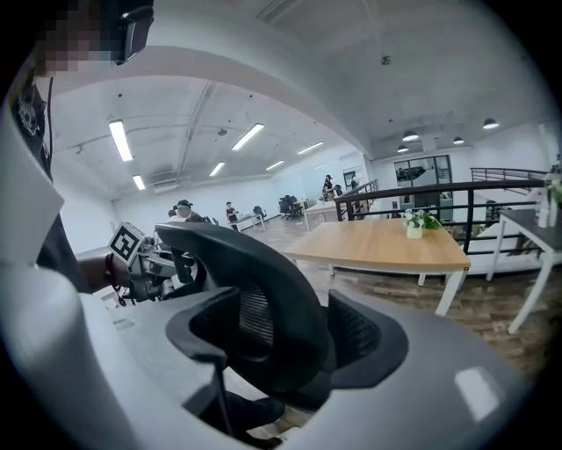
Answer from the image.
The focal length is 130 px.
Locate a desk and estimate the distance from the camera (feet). 386,243, 2.7 feet
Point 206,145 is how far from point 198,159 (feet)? about 3.9 feet
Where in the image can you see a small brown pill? not found
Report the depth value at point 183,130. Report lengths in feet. about 8.8 feet
